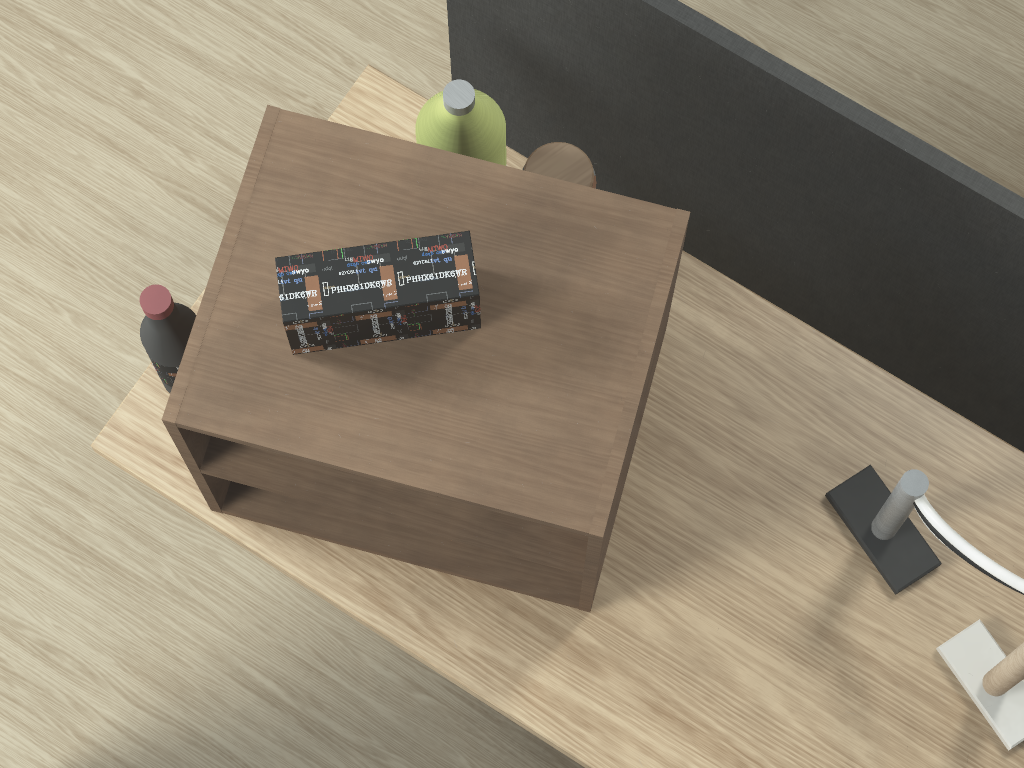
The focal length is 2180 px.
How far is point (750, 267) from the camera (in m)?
2.71
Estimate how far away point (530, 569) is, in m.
2.20
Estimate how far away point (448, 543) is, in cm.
220.8
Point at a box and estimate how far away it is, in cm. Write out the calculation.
Position in the image: (379, 292)
Edge pixels: (281, 306), (476, 279)
Size in pixels = √((476 - 281)² + (306 - 279)²) = 197 px
True size ≈ 16.8 cm
Distance = focal length · true size / size in pixels = 2180 · 16.8 / 197 = 185.9 cm
